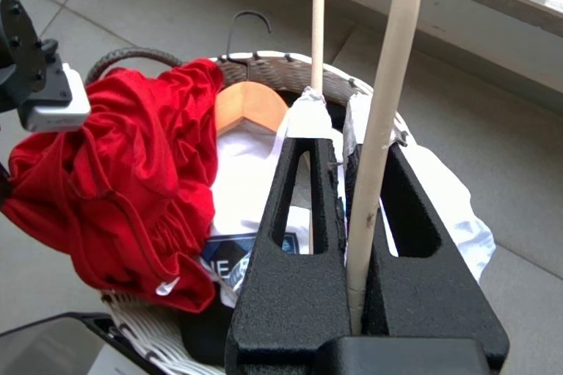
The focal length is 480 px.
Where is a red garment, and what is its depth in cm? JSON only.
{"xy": [112, 179], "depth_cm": 39.8}
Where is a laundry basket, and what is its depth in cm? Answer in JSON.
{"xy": [279, 69], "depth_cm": 53.1}
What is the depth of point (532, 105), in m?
0.77
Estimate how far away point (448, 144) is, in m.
0.79
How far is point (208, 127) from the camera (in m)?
0.49
